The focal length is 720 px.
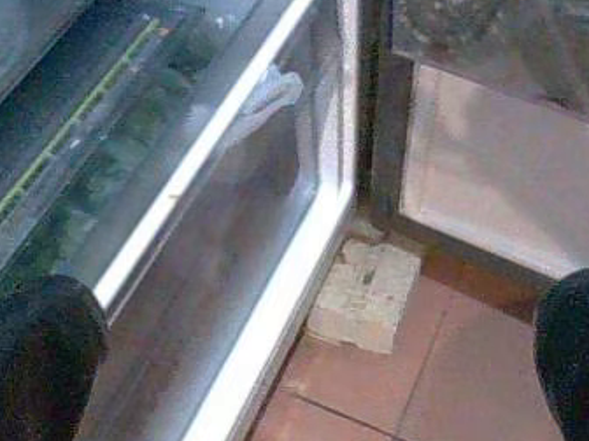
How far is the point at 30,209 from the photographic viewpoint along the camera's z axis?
39.1 centimetres

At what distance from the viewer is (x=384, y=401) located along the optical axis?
724 mm

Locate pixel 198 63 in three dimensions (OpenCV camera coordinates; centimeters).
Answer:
(-6.1, -9.8, 46.4)

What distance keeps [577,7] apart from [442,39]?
7.1 centimetres

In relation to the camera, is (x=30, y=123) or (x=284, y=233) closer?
(x=30, y=123)

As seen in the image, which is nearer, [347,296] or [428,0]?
[428,0]

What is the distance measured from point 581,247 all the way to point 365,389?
247 millimetres

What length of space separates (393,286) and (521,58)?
39.9 centimetres

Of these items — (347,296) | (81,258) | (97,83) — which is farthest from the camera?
(347,296)

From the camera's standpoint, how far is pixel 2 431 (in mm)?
68

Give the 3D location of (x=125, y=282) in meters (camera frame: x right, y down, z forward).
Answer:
(-0.086, 0.031, 0.363)

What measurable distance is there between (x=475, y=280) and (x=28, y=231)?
53.2cm

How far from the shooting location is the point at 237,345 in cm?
62.8

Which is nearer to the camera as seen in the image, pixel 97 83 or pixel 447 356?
pixel 97 83

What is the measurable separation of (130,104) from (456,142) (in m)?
0.294

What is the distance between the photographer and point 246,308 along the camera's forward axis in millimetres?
631

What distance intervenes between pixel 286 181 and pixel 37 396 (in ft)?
1.698

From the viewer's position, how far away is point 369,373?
0.741 meters

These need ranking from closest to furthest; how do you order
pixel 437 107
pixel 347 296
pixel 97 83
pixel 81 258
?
1. pixel 81 258
2. pixel 97 83
3. pixel 437 107
4. pixel 347 296

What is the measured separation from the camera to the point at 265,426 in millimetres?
711

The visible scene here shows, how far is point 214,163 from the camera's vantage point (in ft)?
1.392

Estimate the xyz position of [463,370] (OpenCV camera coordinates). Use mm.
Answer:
(171, 153, 739)

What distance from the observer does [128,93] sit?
1.472 feet
